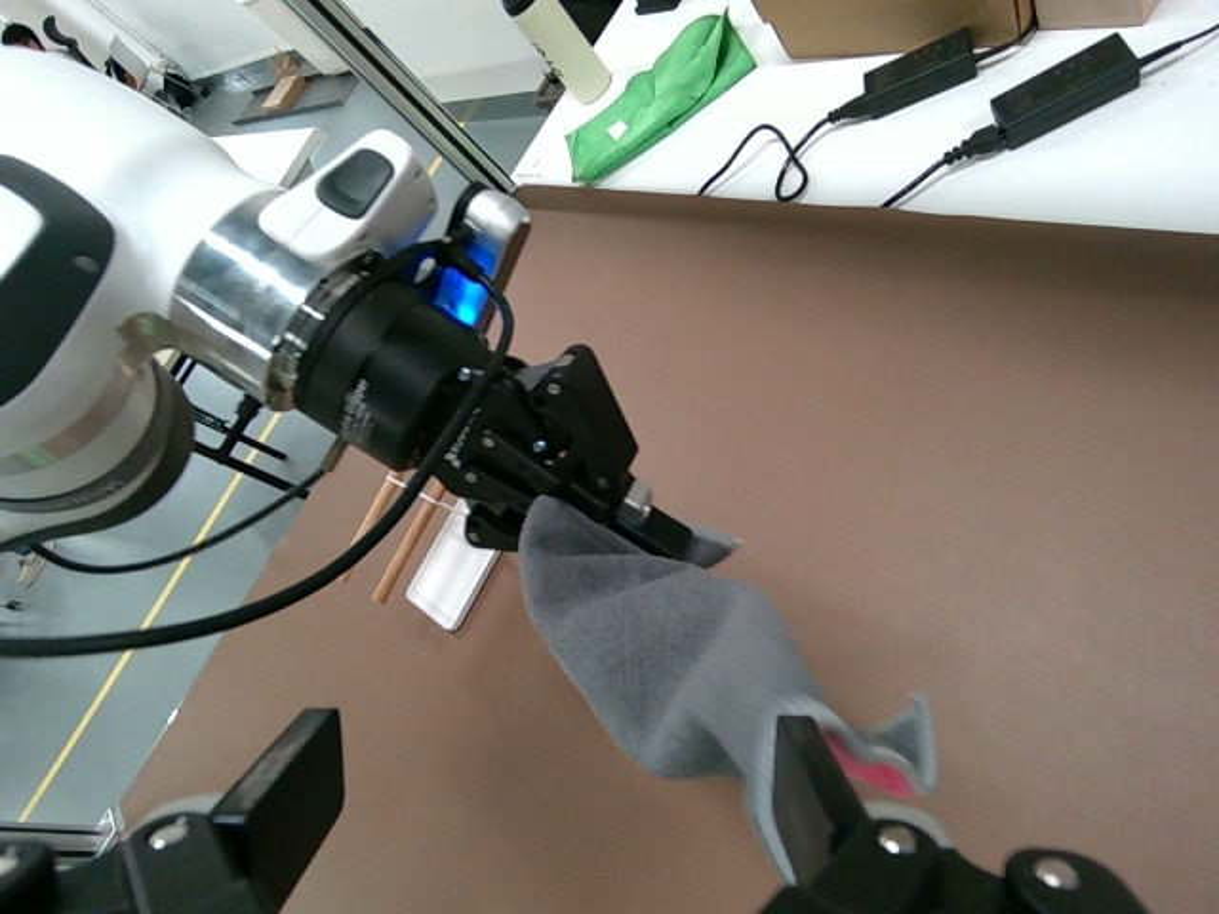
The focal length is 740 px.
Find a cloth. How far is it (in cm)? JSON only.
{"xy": [709, 58], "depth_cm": 95.9}
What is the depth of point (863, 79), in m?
0.799
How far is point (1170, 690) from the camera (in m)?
0.449
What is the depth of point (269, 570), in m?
1.114
